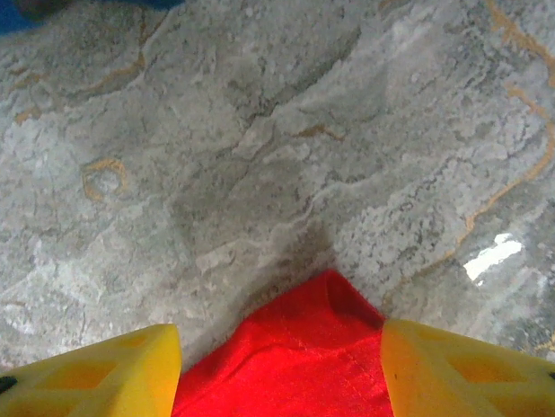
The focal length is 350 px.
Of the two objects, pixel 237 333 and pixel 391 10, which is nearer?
pixel 391 10

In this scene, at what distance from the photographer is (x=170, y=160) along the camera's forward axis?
3.47 inches

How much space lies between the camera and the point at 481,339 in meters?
0.10

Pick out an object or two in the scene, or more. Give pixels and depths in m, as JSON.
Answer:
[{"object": "dark blue t-shirt", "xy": [24, 21], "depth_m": 0.080}]

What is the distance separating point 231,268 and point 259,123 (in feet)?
0.13

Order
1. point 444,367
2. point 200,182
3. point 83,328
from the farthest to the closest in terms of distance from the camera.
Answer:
1. point 83,328
2. point 200,182
3. point 444,367

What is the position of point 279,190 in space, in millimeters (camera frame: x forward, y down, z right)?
(88, -5, 1)

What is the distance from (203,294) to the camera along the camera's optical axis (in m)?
0.10

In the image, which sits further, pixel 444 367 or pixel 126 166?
pixel 126 166

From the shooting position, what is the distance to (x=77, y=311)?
0.362 feet

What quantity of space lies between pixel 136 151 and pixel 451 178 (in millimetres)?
77

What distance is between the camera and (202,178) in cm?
8.9

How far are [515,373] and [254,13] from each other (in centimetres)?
8.7

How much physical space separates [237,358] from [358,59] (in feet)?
0.29

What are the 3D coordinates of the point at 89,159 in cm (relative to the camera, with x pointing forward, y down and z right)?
(9.1, -1.3, -4.9)

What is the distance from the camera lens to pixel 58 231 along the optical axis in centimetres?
10.0

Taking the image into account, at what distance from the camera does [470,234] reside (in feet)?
0.28

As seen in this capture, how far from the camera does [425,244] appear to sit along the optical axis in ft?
0.29
